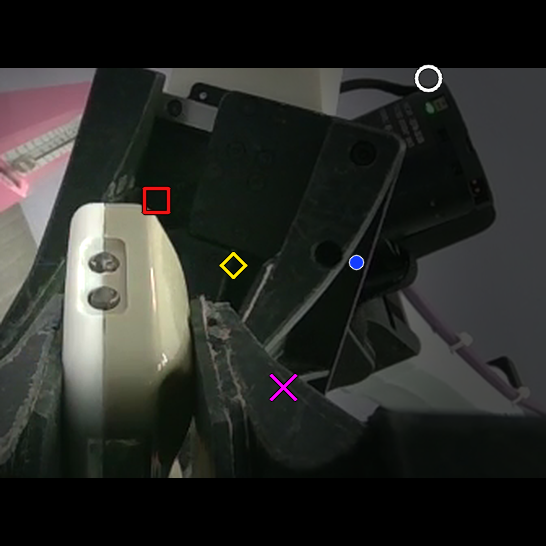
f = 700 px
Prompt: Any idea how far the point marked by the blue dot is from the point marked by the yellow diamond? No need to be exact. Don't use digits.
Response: four centimetres

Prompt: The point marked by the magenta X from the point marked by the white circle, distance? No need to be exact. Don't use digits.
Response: seventy-five centimetres

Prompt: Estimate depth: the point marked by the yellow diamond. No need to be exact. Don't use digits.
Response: twenty-three centimetres

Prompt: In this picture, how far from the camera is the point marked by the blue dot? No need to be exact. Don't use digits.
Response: twenty-two centimetres

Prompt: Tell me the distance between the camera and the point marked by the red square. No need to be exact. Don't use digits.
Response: twenty-three centimetres

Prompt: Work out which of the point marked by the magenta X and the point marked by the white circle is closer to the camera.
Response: the point marked by the magenta X

